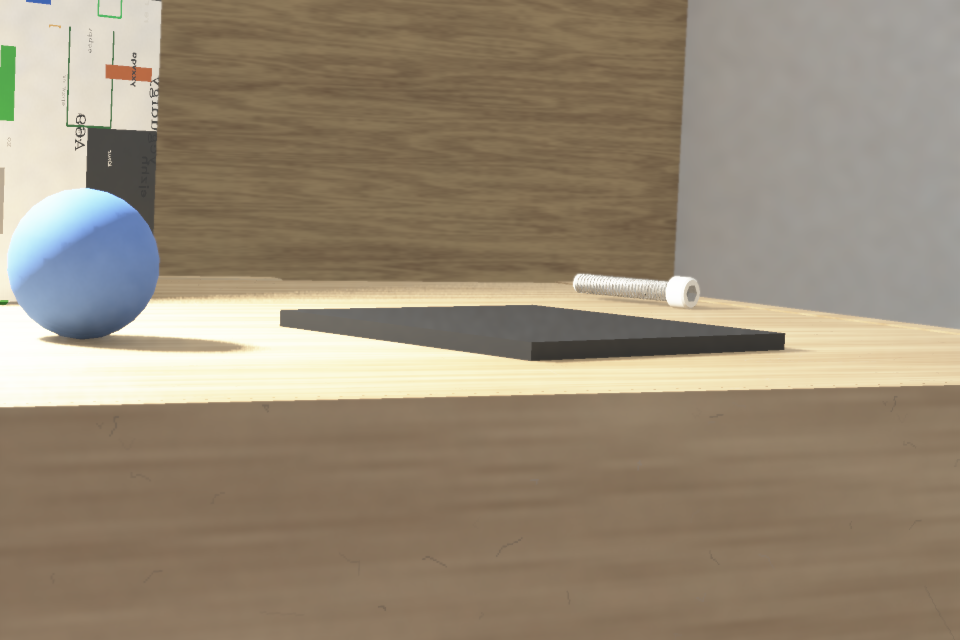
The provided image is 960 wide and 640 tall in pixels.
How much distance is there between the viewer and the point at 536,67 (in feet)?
14.417

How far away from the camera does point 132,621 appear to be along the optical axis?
363 mm

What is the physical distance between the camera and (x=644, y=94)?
14.959 ft

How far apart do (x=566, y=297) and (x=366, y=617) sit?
0.308 meters

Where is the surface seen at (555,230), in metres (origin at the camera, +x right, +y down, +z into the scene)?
(0.150, -0.178, 4.457)

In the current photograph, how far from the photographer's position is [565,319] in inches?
21.09

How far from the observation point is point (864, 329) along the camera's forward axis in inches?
23.81

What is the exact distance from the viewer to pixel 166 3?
3.914m

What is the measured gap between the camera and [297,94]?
13.400 ft

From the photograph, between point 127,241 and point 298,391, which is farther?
point 127,241

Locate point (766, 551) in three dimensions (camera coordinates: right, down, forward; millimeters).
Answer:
(55, 45, 433)

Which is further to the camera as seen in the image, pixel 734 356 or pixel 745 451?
pixel 734 356

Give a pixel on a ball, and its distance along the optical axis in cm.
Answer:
[83, 263], 45.4 cm

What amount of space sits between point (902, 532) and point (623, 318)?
0.117 m

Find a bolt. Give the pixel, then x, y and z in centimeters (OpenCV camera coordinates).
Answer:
(639, 289), at (4.7, -0.9, 66.3)

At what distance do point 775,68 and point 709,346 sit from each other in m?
3.957

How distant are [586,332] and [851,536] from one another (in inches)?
3.31

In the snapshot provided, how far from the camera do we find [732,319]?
2.037 feet

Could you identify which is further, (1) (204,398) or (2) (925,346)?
(2) (925,346)
